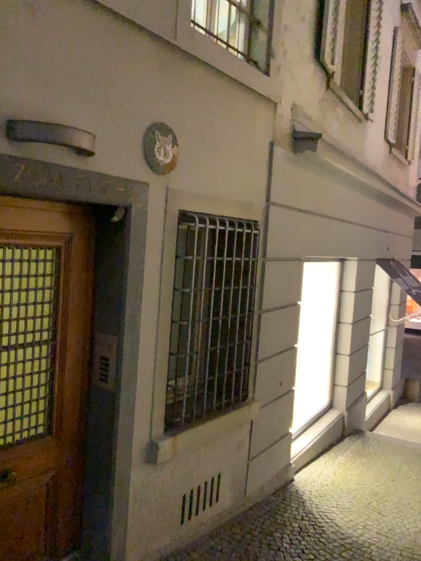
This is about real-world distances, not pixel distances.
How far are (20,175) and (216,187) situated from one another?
1472 mm

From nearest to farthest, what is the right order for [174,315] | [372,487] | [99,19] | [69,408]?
[99,19], [69,408], [174,315], [372,487]

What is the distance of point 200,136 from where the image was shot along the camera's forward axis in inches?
121

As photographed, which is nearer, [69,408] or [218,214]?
[69,408]

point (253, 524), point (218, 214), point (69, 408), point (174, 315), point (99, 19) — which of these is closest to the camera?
point (99, 19)

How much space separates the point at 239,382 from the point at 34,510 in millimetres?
1668

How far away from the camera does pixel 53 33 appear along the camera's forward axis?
215cm

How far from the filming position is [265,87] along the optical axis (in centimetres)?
357

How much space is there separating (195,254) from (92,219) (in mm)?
691

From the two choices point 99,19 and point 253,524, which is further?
point 253,524

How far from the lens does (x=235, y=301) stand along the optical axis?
3.54 meters

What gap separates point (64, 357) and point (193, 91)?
1.72 m

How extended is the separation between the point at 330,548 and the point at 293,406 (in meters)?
1.41

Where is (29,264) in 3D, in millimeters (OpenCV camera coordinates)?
(-883, -80, 2420)

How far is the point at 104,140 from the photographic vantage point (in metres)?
2.45

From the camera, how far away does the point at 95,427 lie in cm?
277

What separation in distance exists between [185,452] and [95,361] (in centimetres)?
102

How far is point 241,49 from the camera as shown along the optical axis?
3593mm

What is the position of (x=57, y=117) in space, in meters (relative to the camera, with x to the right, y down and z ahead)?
(-0.69, -0.73, 2.22)

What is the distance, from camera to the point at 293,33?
4.06 meters

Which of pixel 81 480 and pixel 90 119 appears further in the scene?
pixel 81 480

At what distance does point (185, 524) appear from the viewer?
340 centimetres

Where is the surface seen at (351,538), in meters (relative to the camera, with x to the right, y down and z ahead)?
(1.05, 1.92, 3.71)
